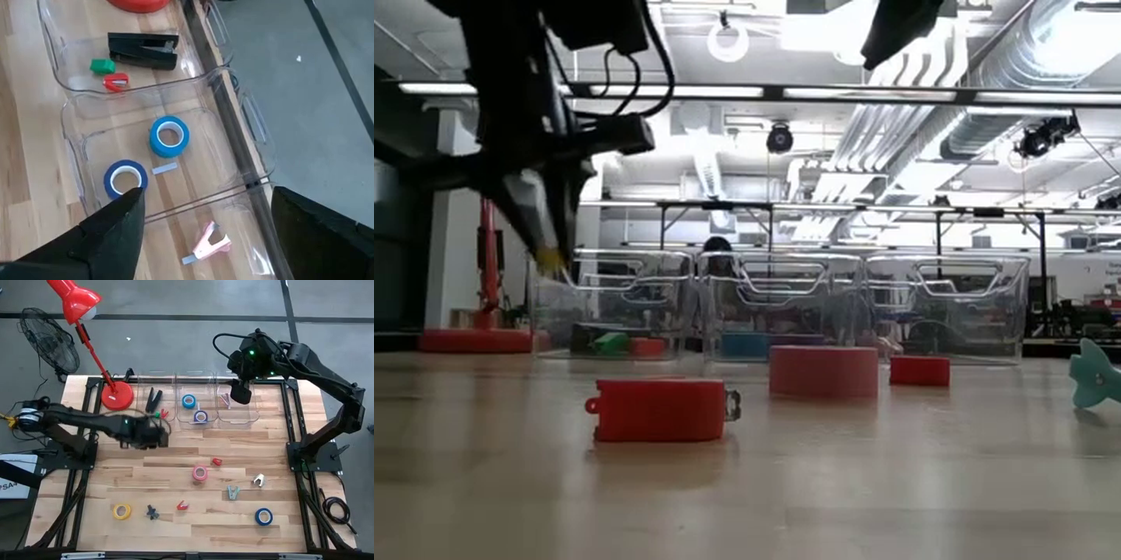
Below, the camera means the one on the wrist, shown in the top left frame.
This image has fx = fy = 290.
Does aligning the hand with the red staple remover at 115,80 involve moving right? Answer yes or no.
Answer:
No
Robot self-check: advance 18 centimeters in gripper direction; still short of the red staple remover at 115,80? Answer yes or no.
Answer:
Yes
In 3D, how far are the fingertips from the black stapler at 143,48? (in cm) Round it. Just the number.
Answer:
43
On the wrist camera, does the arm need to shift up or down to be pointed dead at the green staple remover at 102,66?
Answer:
up
